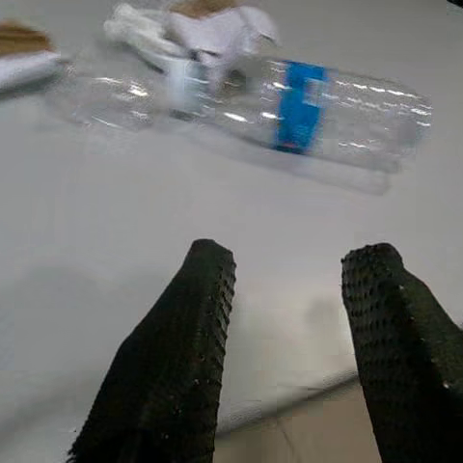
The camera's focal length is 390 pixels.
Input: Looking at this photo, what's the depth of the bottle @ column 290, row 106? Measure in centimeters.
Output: about 22.0 cm
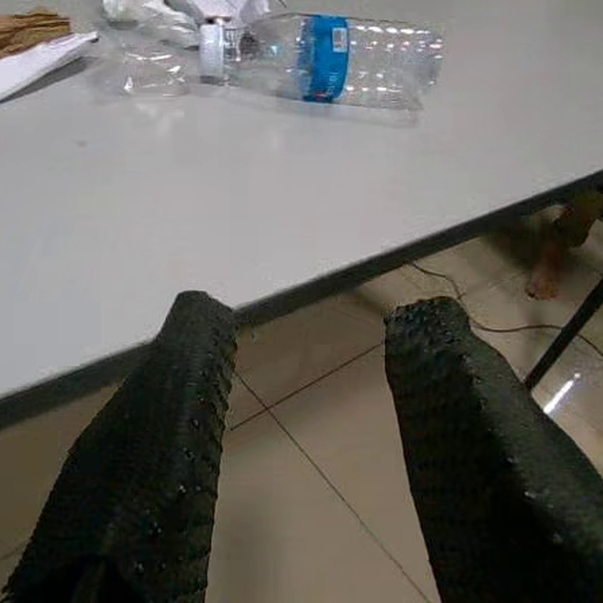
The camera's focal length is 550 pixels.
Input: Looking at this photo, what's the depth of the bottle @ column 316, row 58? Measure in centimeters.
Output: about 33.4 cm
